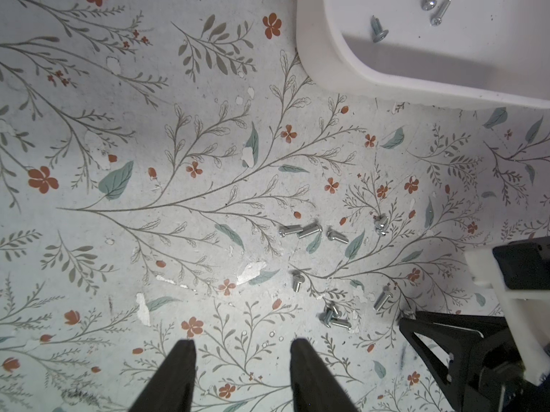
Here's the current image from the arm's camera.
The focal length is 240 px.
Query: Does aligning the hand with the pin-like screw near <334, 236> involve moving right? Format: JSON
Result: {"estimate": true}
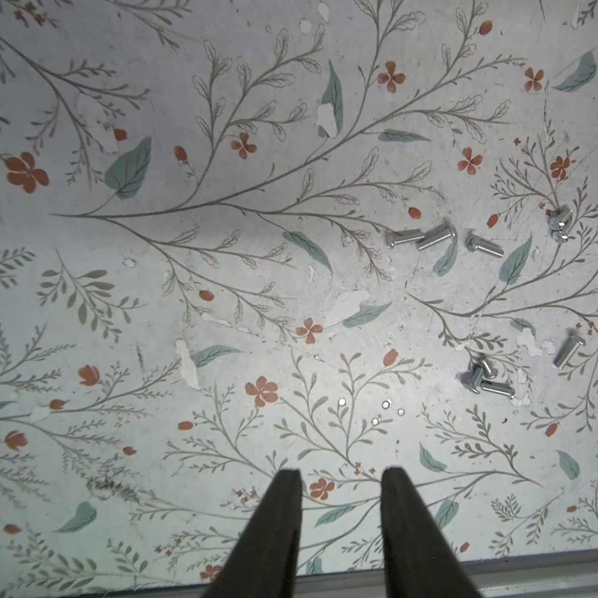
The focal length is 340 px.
Query: Does aligning the hand with the pin-like screw near <478, 243> involve moving right? Format: JSON
Result: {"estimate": true}
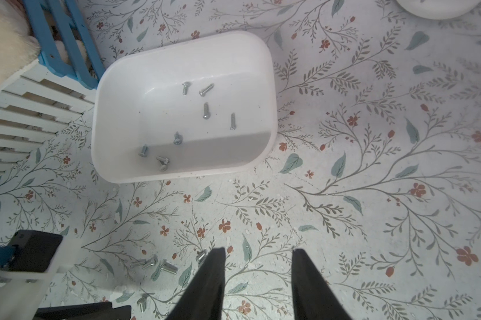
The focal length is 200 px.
Query: Does aligning the hand with the screw near <233, 116> involve moving right? Format: JSON
Result: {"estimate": false}
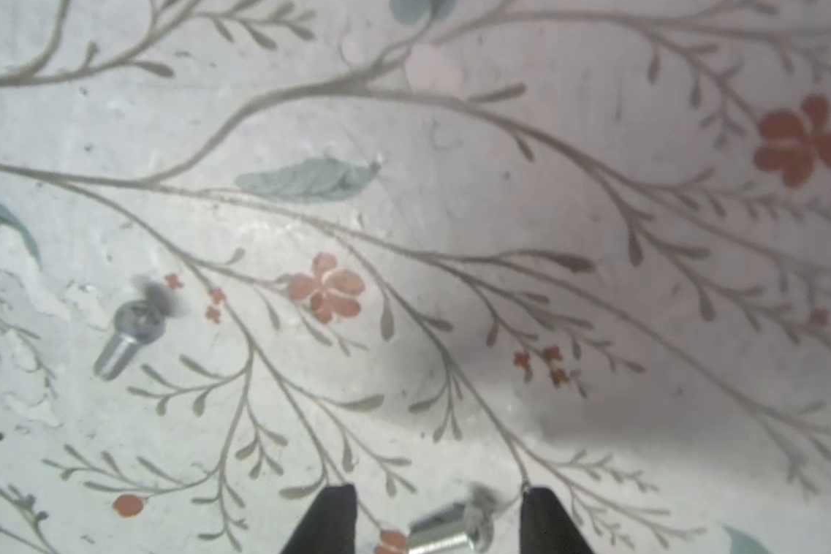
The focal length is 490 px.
Query: Does aligning the hand with the screw near <136, 318> involve moving right? Format: JSON
Result: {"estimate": false}
